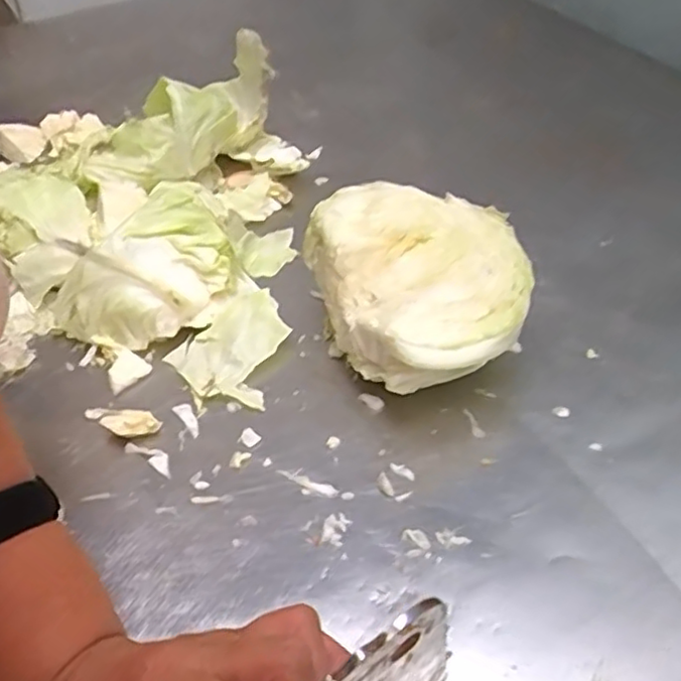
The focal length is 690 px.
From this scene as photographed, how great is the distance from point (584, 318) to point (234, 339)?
0.884ft

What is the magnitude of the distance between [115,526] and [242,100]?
0.468 m

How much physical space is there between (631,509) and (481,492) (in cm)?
8.5

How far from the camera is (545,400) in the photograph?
455 mm

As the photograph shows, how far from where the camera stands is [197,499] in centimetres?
40.5

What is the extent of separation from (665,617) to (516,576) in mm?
75

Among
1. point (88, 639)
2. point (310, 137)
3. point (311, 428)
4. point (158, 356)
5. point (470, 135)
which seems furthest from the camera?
point (470, 135)

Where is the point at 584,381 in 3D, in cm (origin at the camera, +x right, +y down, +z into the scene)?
(16.8, 2.8, 47.3)

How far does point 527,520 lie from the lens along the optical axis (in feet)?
1.295

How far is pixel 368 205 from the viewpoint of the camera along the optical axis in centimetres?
47.3

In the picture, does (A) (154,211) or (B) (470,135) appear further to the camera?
(B) (470,135)

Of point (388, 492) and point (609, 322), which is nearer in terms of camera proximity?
point (388, 492)

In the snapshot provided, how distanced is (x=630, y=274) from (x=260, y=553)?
37.0 cm

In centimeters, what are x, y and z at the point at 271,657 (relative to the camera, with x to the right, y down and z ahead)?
(-2.5, 11.5, 24.8)

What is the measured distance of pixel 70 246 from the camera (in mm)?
515

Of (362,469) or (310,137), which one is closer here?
(362,469)

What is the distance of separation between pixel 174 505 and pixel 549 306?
32.0 cm

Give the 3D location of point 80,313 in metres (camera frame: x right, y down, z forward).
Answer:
(-0.185, -0.019, 0.487)

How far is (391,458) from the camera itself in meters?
0.426

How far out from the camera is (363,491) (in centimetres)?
41.0

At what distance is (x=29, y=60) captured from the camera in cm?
93.5

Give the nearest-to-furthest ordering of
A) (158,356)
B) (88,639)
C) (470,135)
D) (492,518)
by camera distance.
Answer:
(88,639) → (492,518) → (158,356) → (470,135)

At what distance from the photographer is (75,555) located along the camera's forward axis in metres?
0.317
